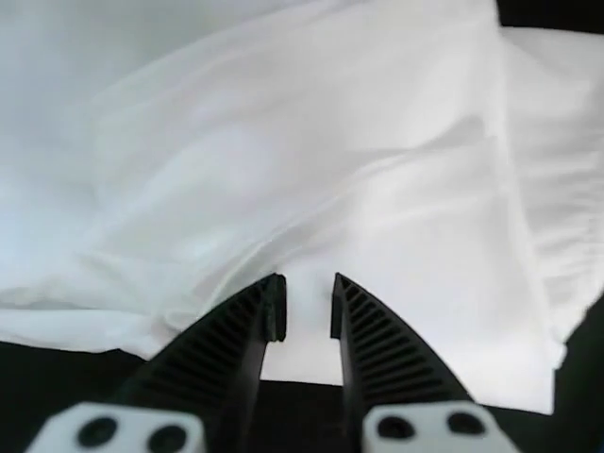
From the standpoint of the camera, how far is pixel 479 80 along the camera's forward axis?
0.478 ft

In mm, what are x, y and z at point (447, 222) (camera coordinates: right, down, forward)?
(51, 1, 147)

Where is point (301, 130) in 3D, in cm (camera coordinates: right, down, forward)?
(0.1, -3.0, 14.4)

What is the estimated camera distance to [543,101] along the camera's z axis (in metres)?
0.14

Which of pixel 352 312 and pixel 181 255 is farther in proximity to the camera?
pixel 181 255

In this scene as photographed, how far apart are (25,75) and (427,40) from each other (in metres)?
0.13

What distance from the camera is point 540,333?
15.7 cm

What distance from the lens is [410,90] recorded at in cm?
14.5

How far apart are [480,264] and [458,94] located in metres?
0.06

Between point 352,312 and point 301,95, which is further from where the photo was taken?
point 301,95

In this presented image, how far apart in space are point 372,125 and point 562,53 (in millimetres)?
67

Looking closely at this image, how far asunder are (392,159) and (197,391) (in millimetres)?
94

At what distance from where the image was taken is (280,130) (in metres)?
0.14

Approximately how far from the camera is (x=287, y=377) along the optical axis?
16.4 centimetres

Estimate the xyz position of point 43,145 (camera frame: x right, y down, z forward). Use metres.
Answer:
(-0.085, -0.025, 0.145)

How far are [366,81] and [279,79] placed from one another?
0.097 ft

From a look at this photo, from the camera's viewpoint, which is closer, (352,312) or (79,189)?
(352,312)

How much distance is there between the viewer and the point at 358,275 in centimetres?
14.9

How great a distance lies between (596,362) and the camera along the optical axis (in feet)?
0.53

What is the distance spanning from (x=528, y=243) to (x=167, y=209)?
12.3cm

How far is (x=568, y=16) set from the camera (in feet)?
0.46
